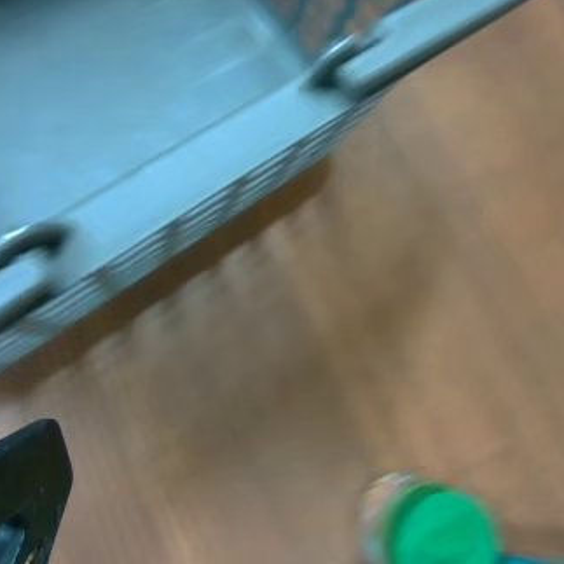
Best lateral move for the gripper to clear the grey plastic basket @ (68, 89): right.
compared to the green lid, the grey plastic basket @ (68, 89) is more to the left in this shot.
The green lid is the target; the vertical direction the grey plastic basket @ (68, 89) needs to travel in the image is down.
